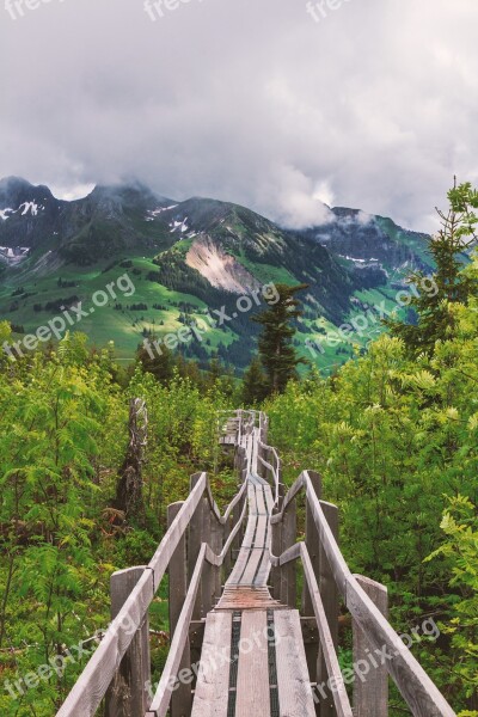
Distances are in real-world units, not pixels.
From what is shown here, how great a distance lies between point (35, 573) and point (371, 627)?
4.24 metres

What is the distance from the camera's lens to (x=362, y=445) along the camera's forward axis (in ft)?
22.6

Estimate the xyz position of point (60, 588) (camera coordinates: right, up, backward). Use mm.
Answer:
(-1921, -2473, -5773)

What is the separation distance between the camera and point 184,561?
403cm

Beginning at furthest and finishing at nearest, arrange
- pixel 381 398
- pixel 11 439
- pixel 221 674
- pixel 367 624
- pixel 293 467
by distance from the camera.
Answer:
pixel 293 467 → pixel 381 398 → pixel 11 439 → pixel 221 674 → pixel 367 624

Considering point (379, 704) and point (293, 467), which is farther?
point (293, 467)

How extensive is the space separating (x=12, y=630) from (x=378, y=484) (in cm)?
544

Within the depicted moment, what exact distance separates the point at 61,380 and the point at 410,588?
5040 mm

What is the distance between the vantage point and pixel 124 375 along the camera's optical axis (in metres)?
60.3

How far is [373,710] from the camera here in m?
2.52

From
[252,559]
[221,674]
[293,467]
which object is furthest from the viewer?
[293,467]

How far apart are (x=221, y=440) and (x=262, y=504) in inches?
537

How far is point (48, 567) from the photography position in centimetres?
514

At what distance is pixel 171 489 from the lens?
17.4 meters

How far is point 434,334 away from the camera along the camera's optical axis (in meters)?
11.7

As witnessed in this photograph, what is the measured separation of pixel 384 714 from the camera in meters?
2.50

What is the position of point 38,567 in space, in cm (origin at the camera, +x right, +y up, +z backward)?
(-200, -209, -538)

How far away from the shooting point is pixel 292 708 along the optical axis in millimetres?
3555

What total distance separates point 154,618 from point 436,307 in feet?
28.9

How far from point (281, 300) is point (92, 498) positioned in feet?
115

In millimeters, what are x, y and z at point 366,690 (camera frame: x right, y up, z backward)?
(591, -1540, -2494)

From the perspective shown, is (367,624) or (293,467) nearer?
(367,624)
